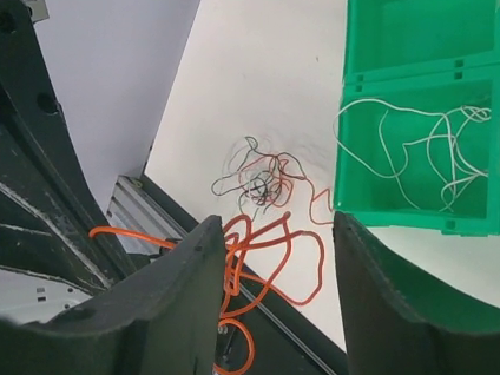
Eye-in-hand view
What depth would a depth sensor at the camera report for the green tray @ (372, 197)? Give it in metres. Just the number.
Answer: 0.47
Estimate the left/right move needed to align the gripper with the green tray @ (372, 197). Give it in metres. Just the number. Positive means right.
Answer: 0.09
